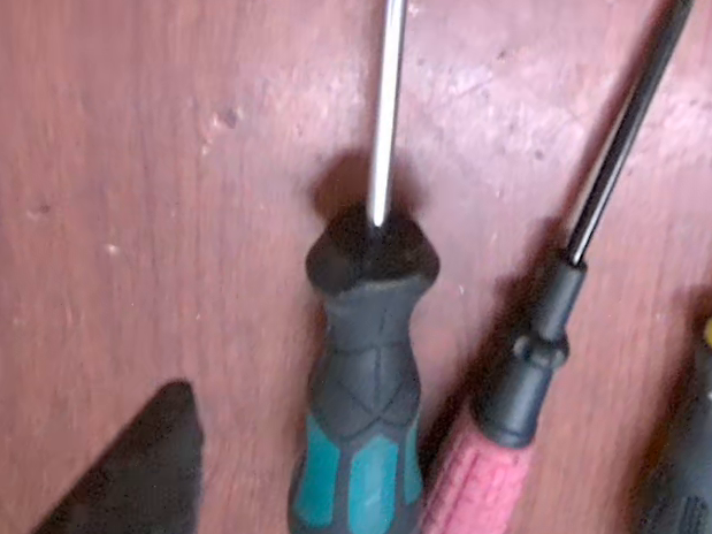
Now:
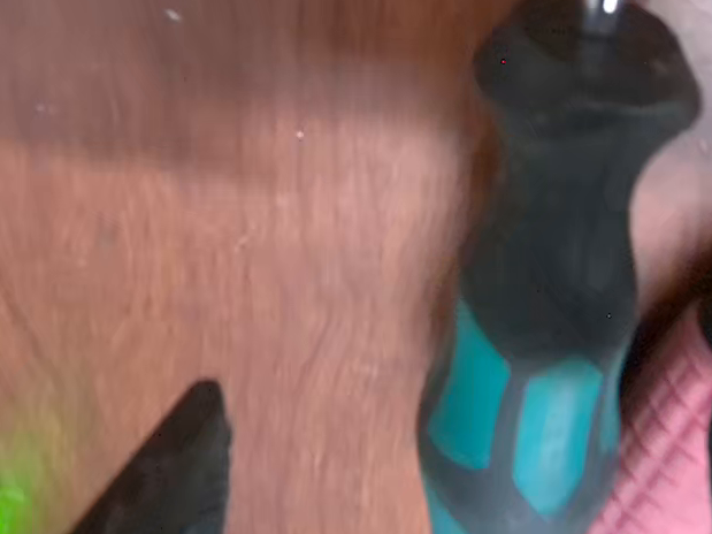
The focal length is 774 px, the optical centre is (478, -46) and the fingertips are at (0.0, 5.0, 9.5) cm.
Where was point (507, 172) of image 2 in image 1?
[330, 327]
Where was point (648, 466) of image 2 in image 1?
[444, 512]
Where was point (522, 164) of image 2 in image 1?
[337, 321]
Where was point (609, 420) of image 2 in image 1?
[410, 480]
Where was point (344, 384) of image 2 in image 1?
[235, 496]
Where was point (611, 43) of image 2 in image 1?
[383, 240]
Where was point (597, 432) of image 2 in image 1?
[401, 487]
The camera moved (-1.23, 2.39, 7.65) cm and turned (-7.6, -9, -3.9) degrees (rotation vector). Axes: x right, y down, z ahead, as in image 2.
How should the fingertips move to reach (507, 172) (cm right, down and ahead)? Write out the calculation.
Same point in image 1: (330, 327)
Lens distortion: small
Corrected for the turn = (330, 327) rotated by (7.6, 9, 3.9) degrees = (438, 196)
Shift in x = 438 - 507 = -69 px
Pixels from centre = 438 - 478 = -40 px
Depth = (focal length * move right - pixels from centre * move ahead) / shift = (774 * (-1.23) - (-40) * 7.65) / (-69) = (-952.02 - (-306)) / (-69) = -646.02 / (-69) = 9.4 cm
Right of the camera = (x - centre x) * depth / focal length = (507 - 478) * 9.4 / 774 = 0.4 cm
Down from the camera = (y - centre y) * depth / focal length = (172 - (-46)) * 9.4 / 774 = 2.6 cm
From the fingertips = (right, down, depth) - fingertips = (0.4, 2.6, 9.4) - (0.0, 5.0, 9.5) = (0.4, -2.4, -0.1) cm
Between the fingers? no
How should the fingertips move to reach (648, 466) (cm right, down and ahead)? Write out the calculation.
Same point in image 1: (444, 512)
Lens distortion: small
Corrected for the turn = (444, 512) rotated by (7.6, 9, 3.9) degrees = (532, 370)
Shift in x = 532 - 648 = -116 px
Pixels from centre = 532 - 478 = 54 px
Depth = (focal length * move right - pixels from centre * move ahead) / shift = (774 * (-1.23) - 54 * 7.65) / (-116) = (-952.02 - 413.1) / (-116) = -1365.12 / (-116) = 11.8 cm
Right of the camera: about 2.6 cm
Down from the camera: about 7.3 cm
From the fingertips = (right, down, depth) - fingertips = (2.6, 7.3, 11.8) - (0.0, 5.0, 9.5) = (2.6, 2.3, 2.3) cm
Between the fingers? no
